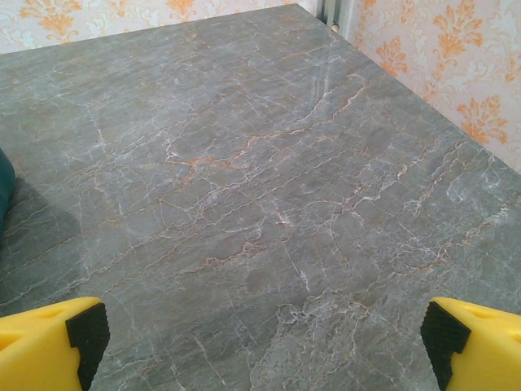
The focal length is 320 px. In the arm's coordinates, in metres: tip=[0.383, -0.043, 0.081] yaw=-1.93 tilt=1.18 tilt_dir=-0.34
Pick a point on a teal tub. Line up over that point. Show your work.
Teal tub: pixel (4, 192)
Where the gripper would land: (271, 369)
Gap right in the image ~ -0.169 m
Gap up in the image ~ 0.099 m
Image right, in the arm's axes = (cos(yaw), sin(yaw)) = (cos(-1.93), sin(-1.93)) = (-0.352, -0.936)
Image up, in the arm's axes = (-sin(yaw), cos(yaw)) = (0.936, -0.352)
Move = gap right * image right + gap up * image up = -0.169 * (-0.352, -0.936) + 0.099 * (0.936, -0.352) = (0.152, 0.123) m
New position = tip + move = (0.383, -0.043) + (0.152, 0.123) = (0.535, 0.080) m
Distance to move = sqrt(0.152**2 + 0.123**2) = 0.196 m
Lined up already (within 0.02 m)? 0.196 >= 0.02, so no
